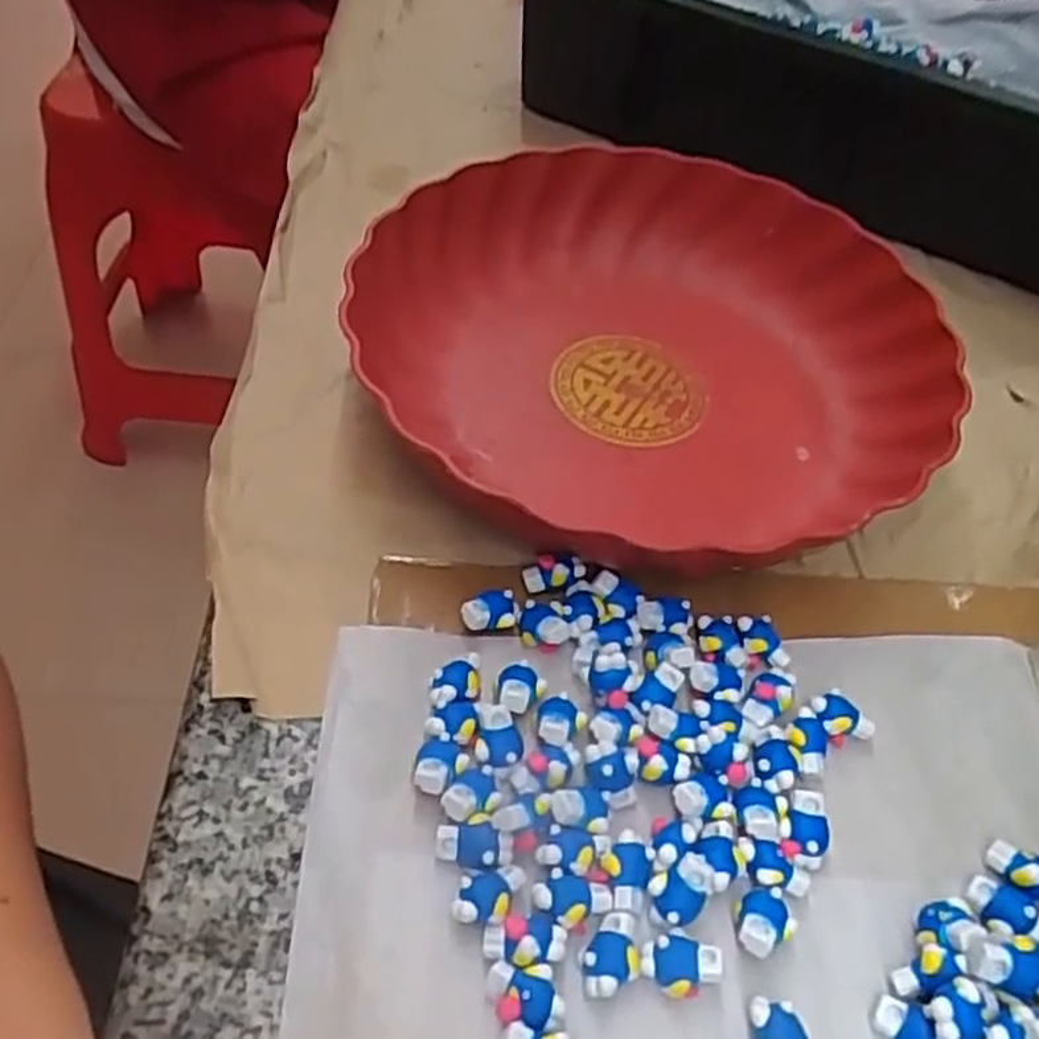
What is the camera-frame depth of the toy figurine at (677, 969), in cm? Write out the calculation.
Edges: (640, 965), (723, 965)
Real span across the line of sight ≈ 2.2 cm
Span in the image = 723 - 640 = 83 px
Focal length ≈ 910 px
Distance from the camera = focal length * real span / span in the image = 910 * 2.2 / 83 = 24.1 cm
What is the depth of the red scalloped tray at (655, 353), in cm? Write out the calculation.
Edges: (344, 337), (962, 373)
Real span across the line of sight ≈ 26.0 cm
Span in the image = sqrt((962 - 344)^2 + (373 - 337)^2) = 619 px
Distance from the camera = focal length * real span / span in the image = 910 * 26.0 / 619 = 38.2 cm
